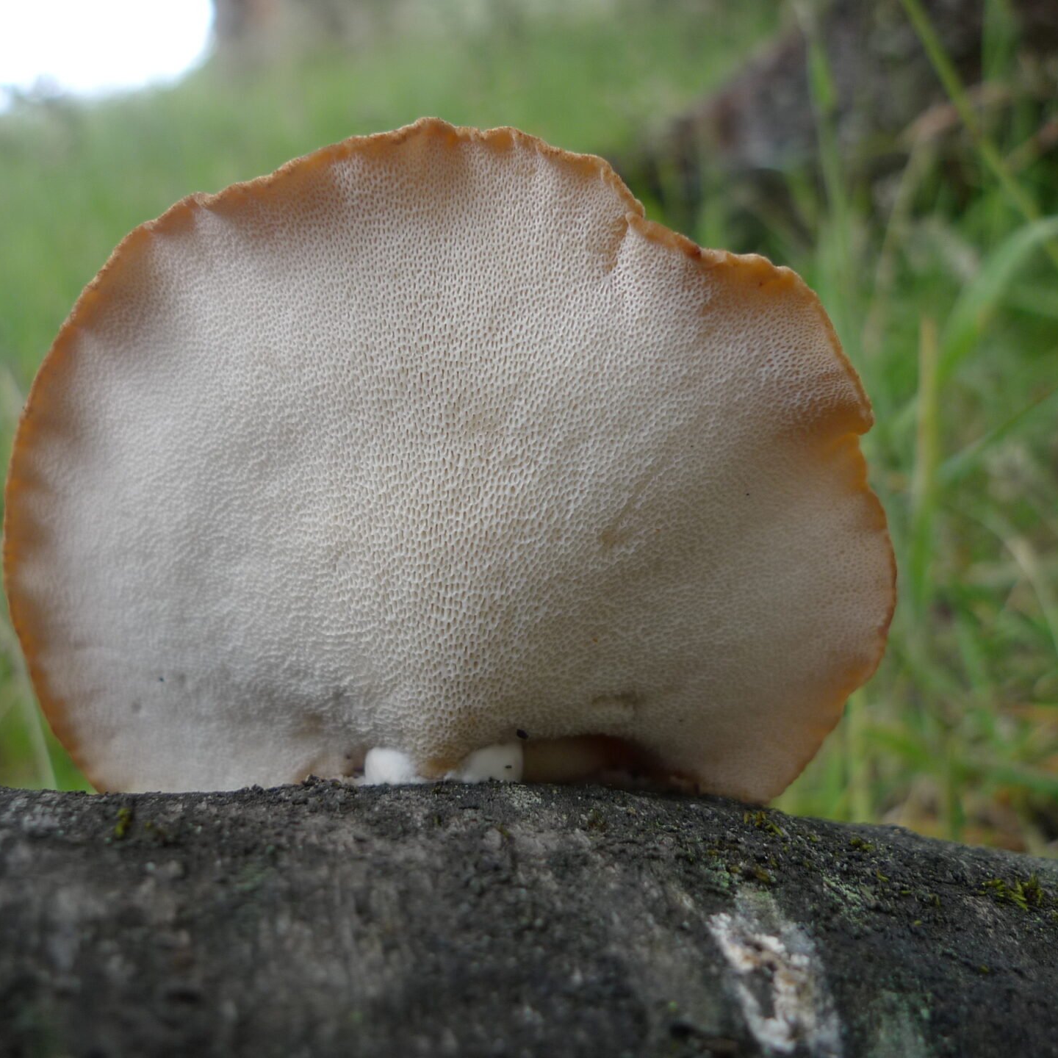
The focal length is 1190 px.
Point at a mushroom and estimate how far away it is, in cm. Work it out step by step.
Location: (442, 486)
Opposite edges: (12, 472), (879, 507)
Size in pixels = sqrt((879 - 12)^2 + (507 - 472)^2) = 868 px
Actual size ≈ 7.8 cm
Distance from the camera = focal length * actual size / size in pixels = 1190 * 7.8 / 868 = 10.7 cm
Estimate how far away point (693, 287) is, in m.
0.10
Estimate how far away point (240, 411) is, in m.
0.10
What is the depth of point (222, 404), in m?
0.10
